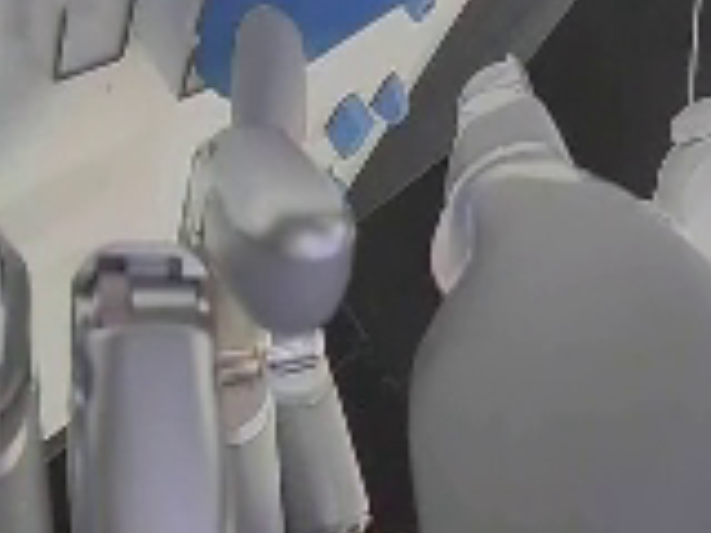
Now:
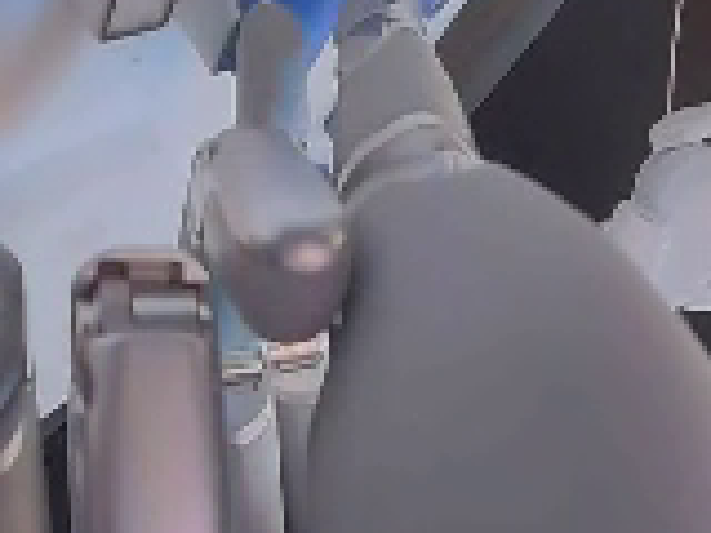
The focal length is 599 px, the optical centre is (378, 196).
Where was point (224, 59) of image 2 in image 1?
[189, 84]
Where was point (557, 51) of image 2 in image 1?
[580, 38]
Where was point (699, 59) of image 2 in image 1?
out of view
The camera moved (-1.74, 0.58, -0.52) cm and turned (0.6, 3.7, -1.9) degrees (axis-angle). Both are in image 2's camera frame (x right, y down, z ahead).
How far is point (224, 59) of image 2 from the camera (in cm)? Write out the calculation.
Same point in image 1: (189, 84)
Lens distortion: too large to triangulate
Estimated depth: about 14.7 cm
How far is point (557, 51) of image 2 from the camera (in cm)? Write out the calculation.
Same point in image 1: (580, 38)
Lens distortion: too large to triangulate
Estimated depth: about 76.6 cm
